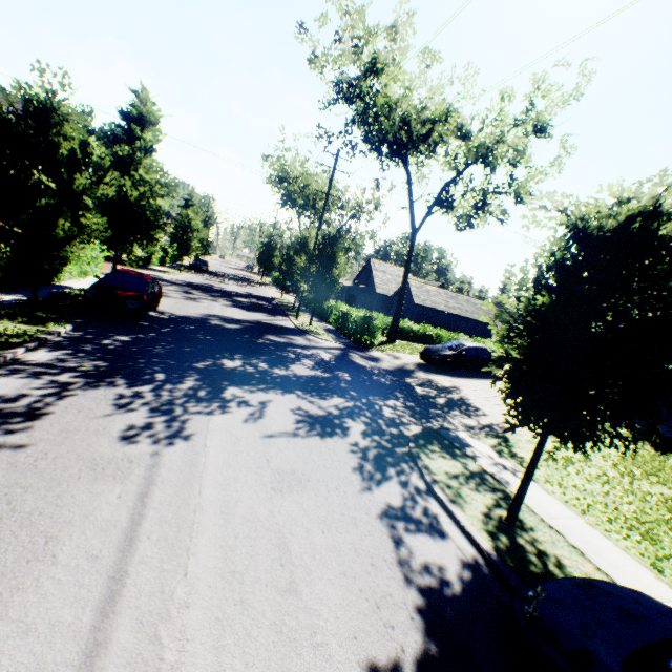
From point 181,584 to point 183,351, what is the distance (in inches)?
336

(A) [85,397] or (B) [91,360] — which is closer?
(A) [85,397]

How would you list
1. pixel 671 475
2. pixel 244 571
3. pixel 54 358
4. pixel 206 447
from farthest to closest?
1. pixel 671 475
2. pixel 54 358
3. pixel 206 447
4. pixel 244 571

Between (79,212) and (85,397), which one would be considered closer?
(85,397)

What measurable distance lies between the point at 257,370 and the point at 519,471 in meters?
8.13

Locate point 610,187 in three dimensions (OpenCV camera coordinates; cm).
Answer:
(449, -243, 549)

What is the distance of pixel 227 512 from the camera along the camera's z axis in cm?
479

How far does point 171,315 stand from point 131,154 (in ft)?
24.1

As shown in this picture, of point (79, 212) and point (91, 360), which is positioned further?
point (79, 212)

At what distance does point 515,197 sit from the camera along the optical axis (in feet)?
73.0

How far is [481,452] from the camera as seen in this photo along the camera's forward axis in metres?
9.26

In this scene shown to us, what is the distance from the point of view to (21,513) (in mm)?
3939

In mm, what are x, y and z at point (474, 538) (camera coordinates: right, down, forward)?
(2295, 3360, 5586)

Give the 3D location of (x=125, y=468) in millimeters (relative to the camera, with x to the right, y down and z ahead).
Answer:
(-3204, 2021, 5113)

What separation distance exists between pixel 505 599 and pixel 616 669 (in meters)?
1.99

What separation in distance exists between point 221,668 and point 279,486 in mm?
2711

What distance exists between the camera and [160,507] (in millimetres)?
4562

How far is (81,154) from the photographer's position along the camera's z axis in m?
9.71

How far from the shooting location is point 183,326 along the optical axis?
47.2 feet

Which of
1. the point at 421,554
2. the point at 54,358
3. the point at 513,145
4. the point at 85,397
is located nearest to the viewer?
the point at 421,554

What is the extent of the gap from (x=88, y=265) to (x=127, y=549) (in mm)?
20273

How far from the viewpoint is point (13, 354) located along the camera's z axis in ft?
24.9

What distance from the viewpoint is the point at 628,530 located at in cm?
736
